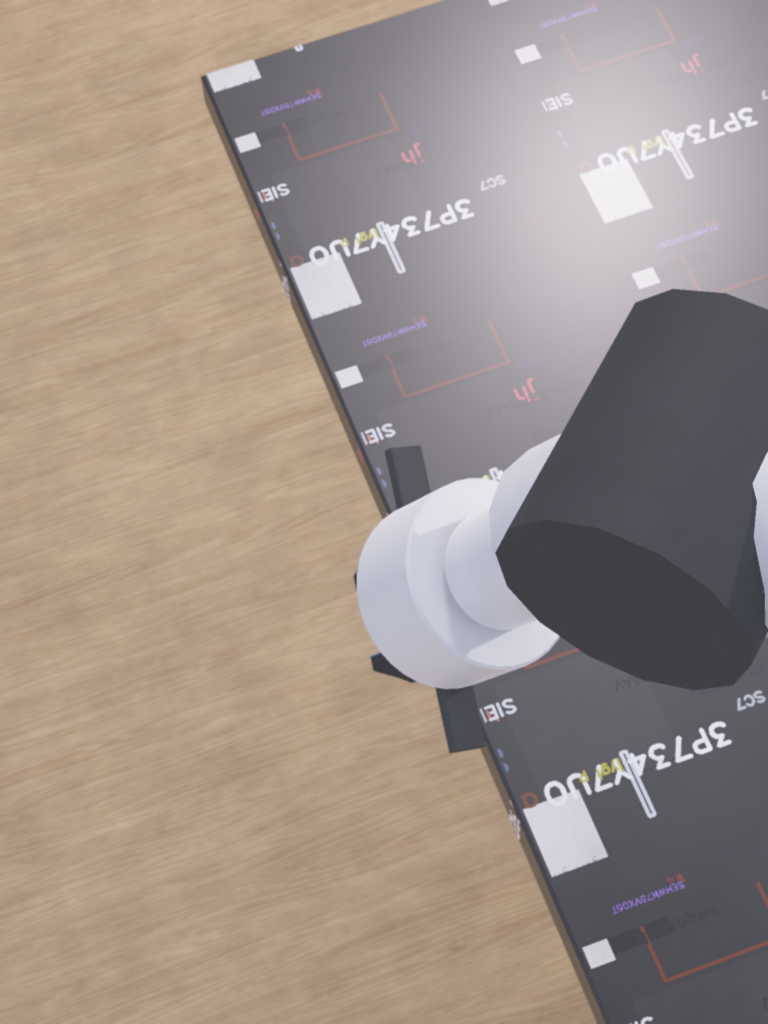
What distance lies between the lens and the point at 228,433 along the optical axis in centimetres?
215.0

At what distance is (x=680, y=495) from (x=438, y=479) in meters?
0.446

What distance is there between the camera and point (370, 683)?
79.31 inches

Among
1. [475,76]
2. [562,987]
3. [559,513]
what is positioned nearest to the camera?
[559,513]

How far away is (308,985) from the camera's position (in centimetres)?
188.1

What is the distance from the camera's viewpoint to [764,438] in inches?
30.63

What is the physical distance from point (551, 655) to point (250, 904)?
0.833m

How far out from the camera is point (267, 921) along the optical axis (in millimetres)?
1910

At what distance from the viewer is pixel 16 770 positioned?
198.9 centimetres

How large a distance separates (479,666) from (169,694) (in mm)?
1137

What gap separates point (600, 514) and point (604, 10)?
2.190ft

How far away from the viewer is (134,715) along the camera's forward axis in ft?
6.594

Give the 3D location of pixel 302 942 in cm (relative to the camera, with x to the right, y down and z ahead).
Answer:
(-6.7, 35.2, 190.0)

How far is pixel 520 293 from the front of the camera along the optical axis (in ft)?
4.129

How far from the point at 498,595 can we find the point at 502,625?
2.5cm

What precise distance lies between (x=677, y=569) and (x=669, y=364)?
0.078 metres

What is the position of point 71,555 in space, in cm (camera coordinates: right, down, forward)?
(-28.2, 3.9, 209.3)

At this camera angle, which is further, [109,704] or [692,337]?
[109,704]

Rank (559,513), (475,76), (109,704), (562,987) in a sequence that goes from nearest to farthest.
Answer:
(559,513) → (475,76) → (562,987) → (109,704)

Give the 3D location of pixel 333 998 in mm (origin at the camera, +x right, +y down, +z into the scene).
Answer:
(-41, 393, 1875)

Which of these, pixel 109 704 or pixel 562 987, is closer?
pixel 562 987

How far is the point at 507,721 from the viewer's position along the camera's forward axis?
44.55 inches

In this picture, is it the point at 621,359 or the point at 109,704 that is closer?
the point at 621,359
